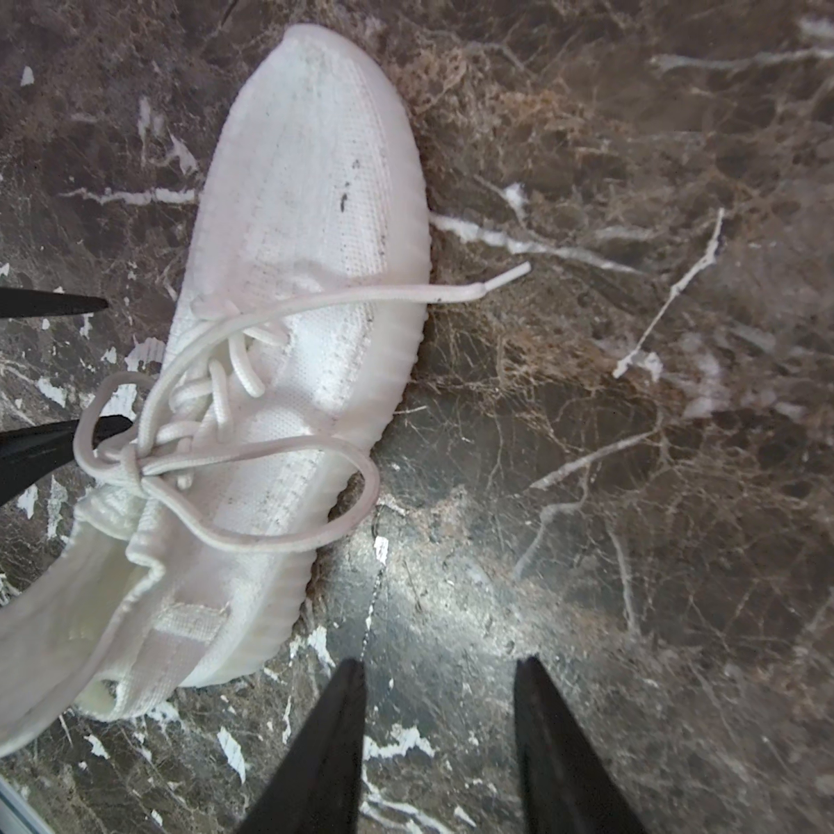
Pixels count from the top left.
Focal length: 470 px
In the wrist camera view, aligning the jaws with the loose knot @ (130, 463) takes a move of 9.7 centimeters to the left and 0.9 centimeters up.
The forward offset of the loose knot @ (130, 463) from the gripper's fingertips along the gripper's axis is 6.6 centimeters.
